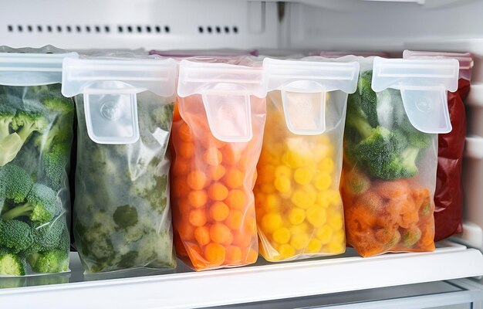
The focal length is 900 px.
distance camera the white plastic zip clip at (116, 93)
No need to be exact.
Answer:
90 cm
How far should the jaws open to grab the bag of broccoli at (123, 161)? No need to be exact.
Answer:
9 cm
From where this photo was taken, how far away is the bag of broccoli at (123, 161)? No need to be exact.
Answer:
91 cm
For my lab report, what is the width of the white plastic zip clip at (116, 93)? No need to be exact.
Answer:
11 cm
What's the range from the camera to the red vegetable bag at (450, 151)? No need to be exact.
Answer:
105 cm
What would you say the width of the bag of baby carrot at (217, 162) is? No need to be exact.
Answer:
9 cm
